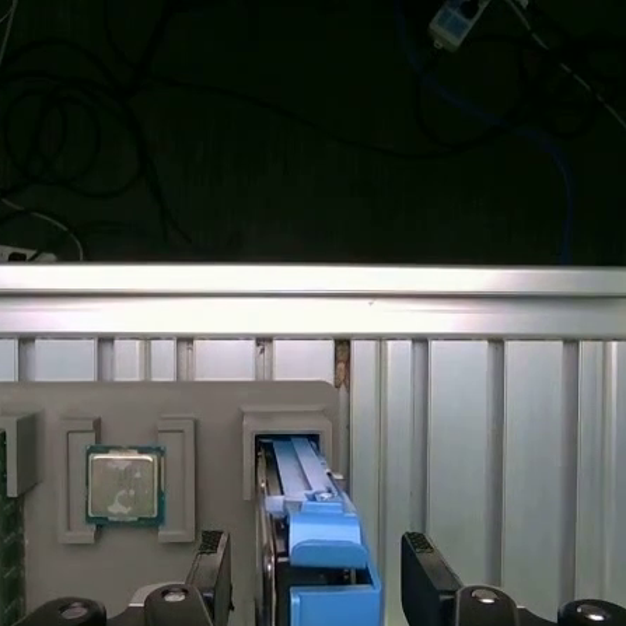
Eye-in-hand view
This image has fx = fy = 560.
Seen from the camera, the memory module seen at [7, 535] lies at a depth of 25.1 centimeters.
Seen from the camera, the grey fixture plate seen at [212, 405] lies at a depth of 27.3 centimeters.
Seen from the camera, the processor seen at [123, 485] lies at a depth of 25.9 centimeters.
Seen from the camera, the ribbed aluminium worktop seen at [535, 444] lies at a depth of 28.7 centimeters.
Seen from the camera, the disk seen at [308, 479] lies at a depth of 17.1 centimeters.
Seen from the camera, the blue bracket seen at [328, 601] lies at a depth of 12.2 centimeters.
